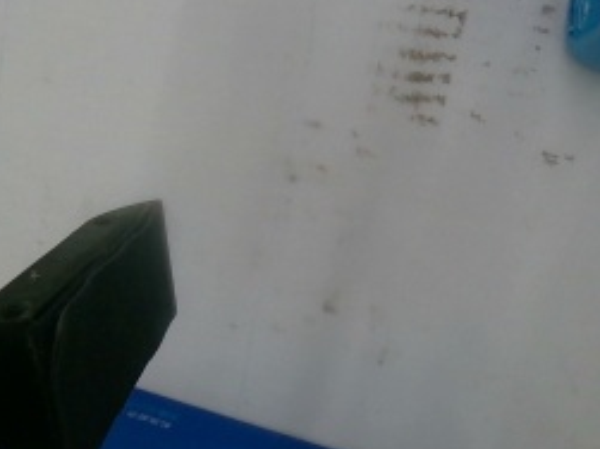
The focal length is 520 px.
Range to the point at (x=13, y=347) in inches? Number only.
2.5
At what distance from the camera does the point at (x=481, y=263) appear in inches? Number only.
10.8
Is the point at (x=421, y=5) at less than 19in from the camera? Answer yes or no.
Yes
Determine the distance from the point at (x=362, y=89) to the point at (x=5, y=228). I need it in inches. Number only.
9.1
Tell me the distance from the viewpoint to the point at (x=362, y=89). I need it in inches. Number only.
10.7
